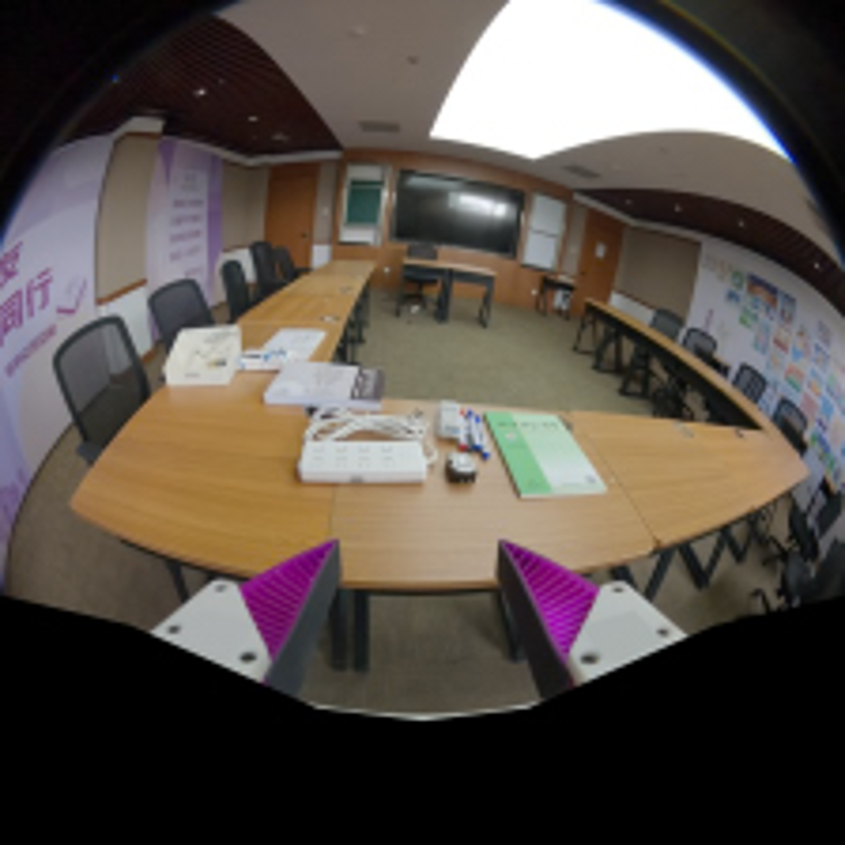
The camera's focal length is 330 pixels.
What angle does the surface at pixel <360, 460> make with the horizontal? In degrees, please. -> 1
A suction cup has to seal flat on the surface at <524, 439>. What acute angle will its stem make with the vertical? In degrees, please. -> 1
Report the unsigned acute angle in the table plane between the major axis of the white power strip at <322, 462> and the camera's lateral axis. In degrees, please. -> 9
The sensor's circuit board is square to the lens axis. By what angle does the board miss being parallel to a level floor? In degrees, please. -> 57
